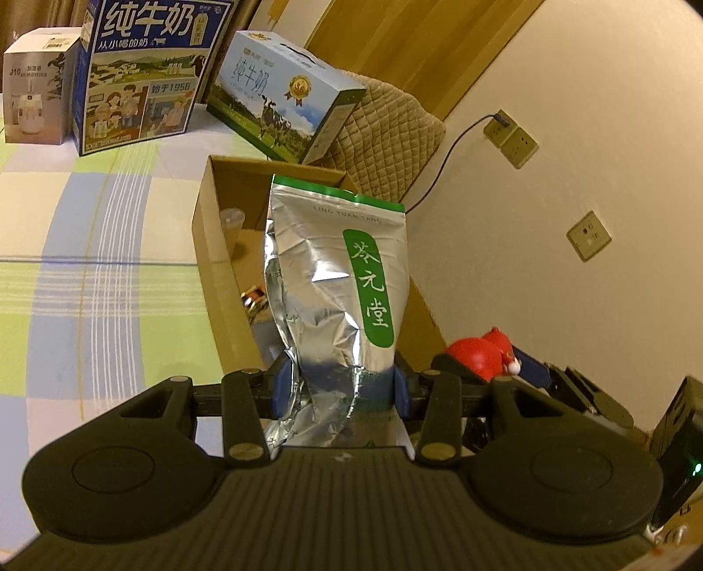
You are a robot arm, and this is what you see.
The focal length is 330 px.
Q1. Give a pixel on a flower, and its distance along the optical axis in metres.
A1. No flower in this image.

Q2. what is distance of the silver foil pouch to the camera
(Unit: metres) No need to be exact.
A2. Roughly 0.13 metres.

